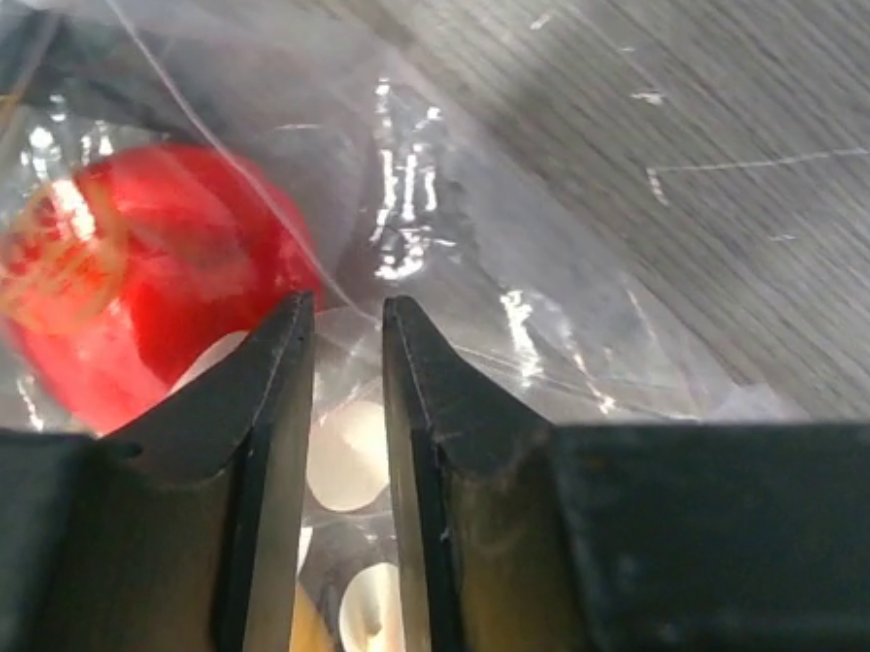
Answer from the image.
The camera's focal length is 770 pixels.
Q1. From this photo, how wide is the red pepper?
A. 4 cm
B. 13 cm
C. 6 cm
D. 9 cm
A1. C

Q2. Along the viewing direction, how far away is the red pepper?
A. 7 cm
B. 15 cm
A2. B

